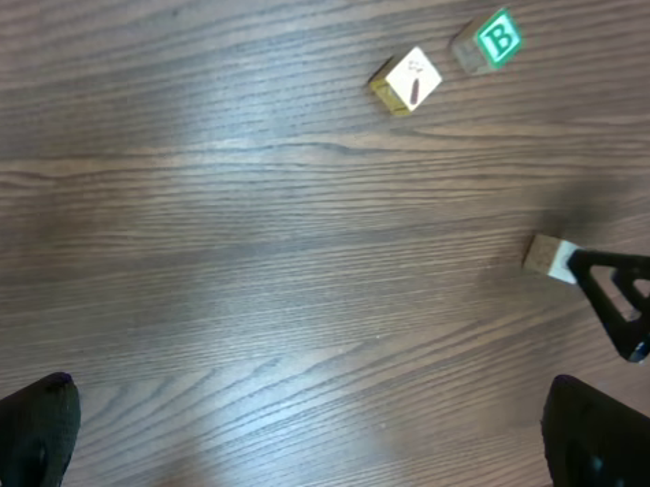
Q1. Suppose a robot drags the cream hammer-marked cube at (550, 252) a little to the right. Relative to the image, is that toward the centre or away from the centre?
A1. away from the centre

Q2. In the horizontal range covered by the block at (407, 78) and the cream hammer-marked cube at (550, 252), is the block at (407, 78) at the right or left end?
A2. left

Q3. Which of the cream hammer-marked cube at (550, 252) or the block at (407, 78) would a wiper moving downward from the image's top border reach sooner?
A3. the block

